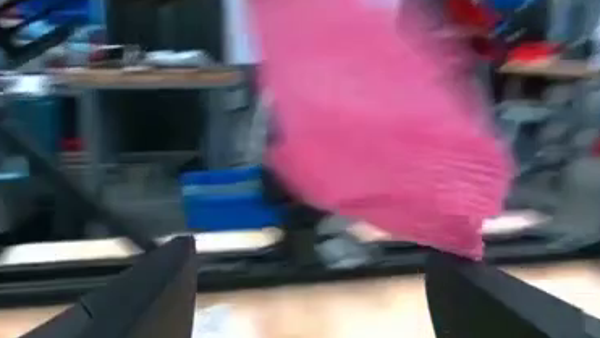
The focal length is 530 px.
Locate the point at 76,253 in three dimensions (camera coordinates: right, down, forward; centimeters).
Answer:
(-28.1, 10.6, 63.9)

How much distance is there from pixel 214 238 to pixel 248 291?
0.168 m

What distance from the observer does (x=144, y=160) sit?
309.3 cm

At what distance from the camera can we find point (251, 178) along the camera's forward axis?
222.3 cm

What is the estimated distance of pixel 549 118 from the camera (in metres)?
3.471

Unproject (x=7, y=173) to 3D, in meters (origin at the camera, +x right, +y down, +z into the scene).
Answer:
(-1.213, 0.020, 2.080)

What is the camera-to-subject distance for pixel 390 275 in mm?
609

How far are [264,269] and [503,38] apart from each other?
406.7 centimetres

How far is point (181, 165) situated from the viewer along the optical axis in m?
3.004

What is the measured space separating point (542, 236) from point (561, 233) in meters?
0.031

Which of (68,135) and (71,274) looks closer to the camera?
(71,274)

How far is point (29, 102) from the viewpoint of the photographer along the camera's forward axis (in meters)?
2.024

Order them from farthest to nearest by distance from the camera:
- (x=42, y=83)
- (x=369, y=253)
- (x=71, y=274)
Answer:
1. (x=42, y=83)
2. (x=369, y=253)
3. (x=71, y=274)

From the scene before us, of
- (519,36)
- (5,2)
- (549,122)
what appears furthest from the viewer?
(519,36)

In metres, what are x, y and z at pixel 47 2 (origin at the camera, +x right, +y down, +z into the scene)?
(-0.104, -0.068, 0.208)

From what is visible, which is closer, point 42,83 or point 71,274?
point 71,274

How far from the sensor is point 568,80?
354.1 centimetres

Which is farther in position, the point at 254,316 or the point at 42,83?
the point at 42,83

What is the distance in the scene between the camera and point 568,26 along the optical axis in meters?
4.088

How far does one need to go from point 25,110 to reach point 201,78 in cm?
72.3

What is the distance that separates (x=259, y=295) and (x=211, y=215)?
4.606ft

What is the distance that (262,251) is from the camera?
623mm

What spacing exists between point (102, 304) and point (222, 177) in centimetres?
215.3
